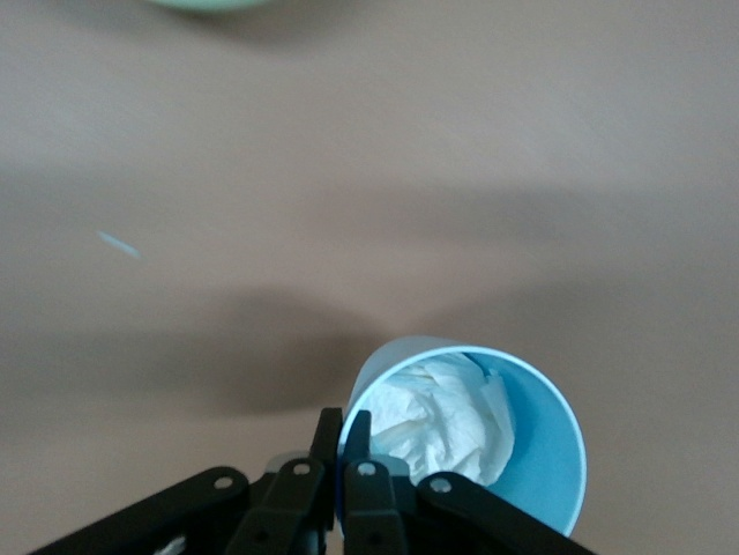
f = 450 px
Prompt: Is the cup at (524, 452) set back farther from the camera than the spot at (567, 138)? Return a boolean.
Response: false

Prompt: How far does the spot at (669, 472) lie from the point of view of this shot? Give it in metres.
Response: 0.327 metres

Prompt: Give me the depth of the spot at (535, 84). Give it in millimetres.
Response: 240 millimetres

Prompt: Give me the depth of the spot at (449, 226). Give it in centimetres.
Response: 25.3 centimetres

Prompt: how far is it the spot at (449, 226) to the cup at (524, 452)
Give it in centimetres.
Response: 12.5 centimetres

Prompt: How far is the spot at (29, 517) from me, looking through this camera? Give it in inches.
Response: 10.1 inches

